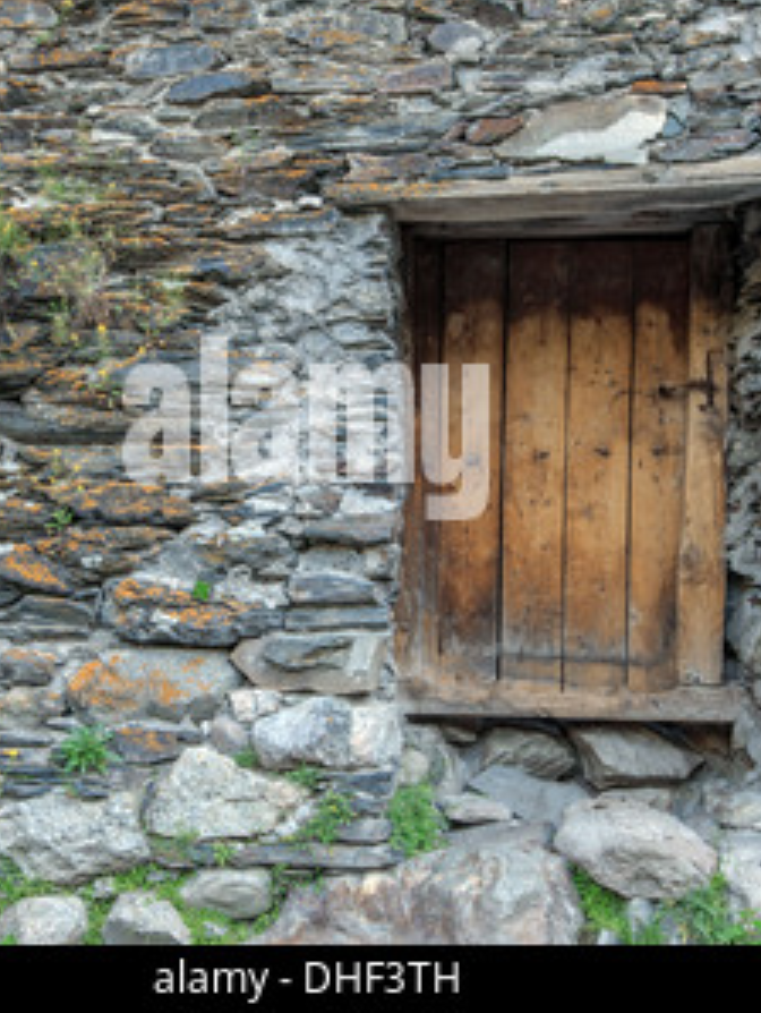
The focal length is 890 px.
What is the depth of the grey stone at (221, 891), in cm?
232.8
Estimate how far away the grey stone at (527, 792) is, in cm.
271.9
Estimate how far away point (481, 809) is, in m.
2.572
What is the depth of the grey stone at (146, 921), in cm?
230.5
